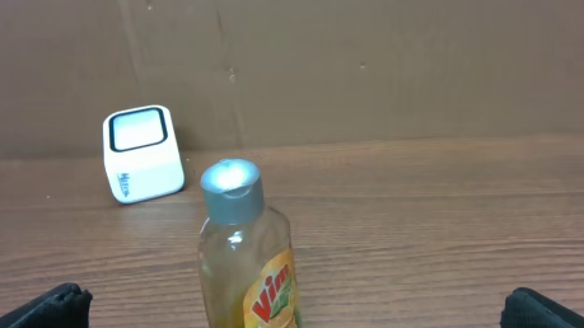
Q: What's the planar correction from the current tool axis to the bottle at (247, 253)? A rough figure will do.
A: Go 3cm to the left and 7cm down.
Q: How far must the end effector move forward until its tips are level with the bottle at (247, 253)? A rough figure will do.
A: It's 11cm.
